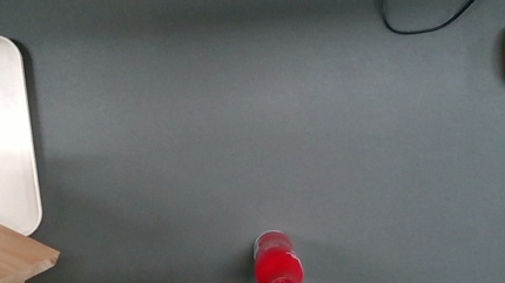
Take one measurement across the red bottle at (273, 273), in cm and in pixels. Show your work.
True size ≈ 5.1 cm
Edges: (257, 281), (300, 261)
Size in pixels = √((300 − 257)² + (281 − 261)²) = 47 px
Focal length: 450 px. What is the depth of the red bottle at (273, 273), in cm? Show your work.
Distance from the camera = focal length × true size ÷ size in pixels = 450 × 5.1 ÷ 47 = 48.8 cm
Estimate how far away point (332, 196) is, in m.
0.594
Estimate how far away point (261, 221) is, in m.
0.599
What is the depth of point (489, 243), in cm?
59.2
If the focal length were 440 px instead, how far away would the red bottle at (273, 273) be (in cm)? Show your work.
Distance from the camera = focal length × true size ÷ size in pixels = 440 × 5.1 ÷ 47 = 47.7 cm
